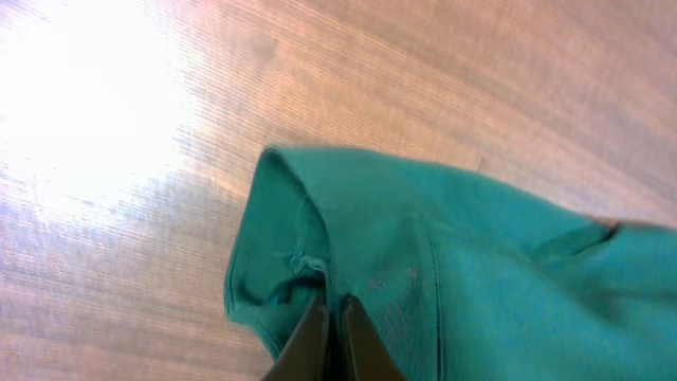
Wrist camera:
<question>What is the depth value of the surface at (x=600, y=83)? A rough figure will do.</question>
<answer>29 cm.</answer>
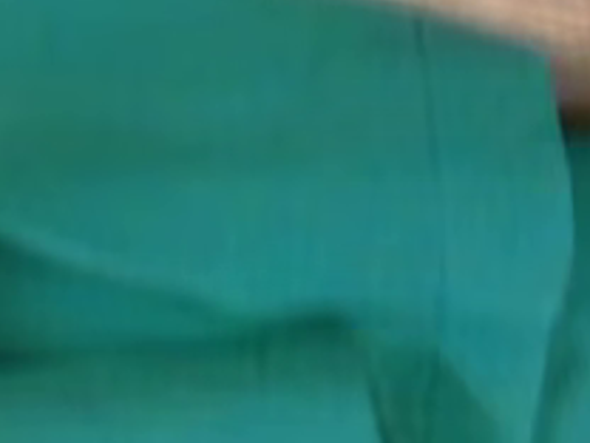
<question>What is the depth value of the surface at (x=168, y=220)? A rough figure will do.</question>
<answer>20 cm.</answer>
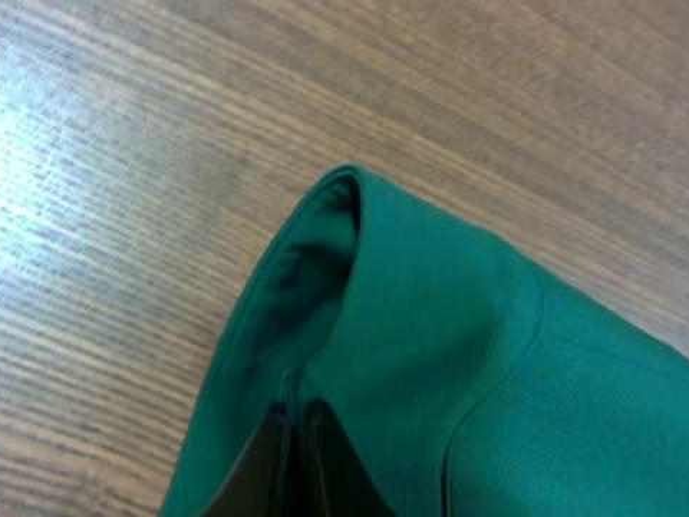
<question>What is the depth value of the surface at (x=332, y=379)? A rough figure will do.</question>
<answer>13 cm.</answer>
